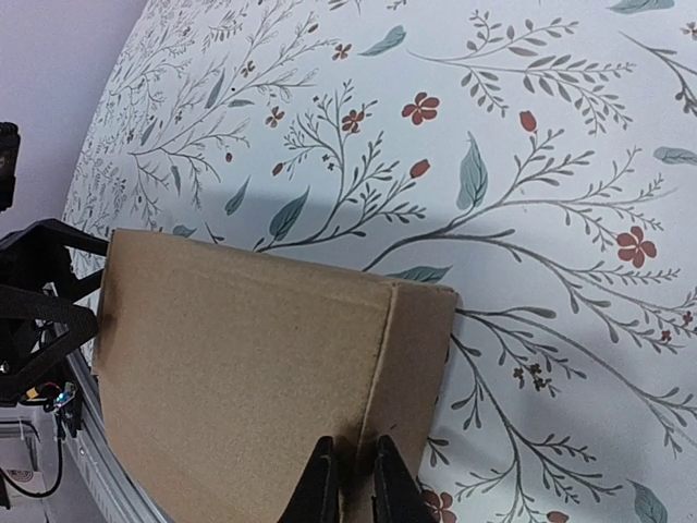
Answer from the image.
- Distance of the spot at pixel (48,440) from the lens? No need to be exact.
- About 43 centimetres
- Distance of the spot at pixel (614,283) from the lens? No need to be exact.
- About 10 centimetres
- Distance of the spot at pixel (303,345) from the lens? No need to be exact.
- About 10 centimetres
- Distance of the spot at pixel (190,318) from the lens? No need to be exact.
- About 13 centimetres
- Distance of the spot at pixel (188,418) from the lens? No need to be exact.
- About 13 centimetres
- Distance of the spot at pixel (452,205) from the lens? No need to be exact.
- About 14 centimetres
